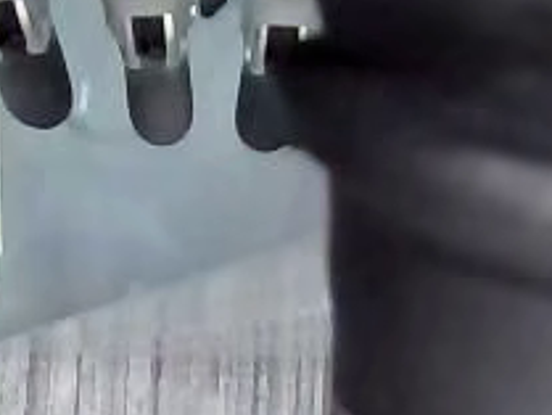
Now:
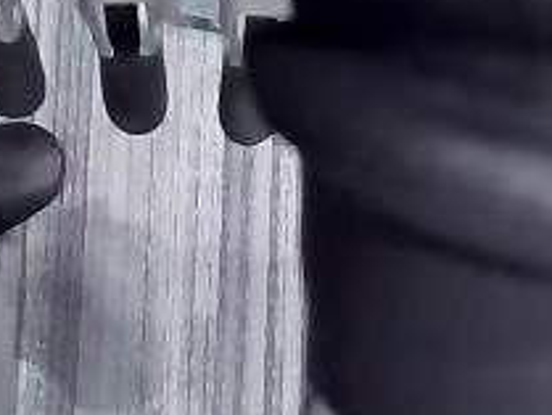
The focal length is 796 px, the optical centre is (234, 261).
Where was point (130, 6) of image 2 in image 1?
on the gripper
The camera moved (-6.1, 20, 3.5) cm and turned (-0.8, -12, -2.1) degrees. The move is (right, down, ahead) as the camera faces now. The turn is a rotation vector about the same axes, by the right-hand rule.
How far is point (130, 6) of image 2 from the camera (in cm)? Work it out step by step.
Same point in image 1: it moves with the camera, so can't triangulate
Estimated depth ≈ 14.7 cm
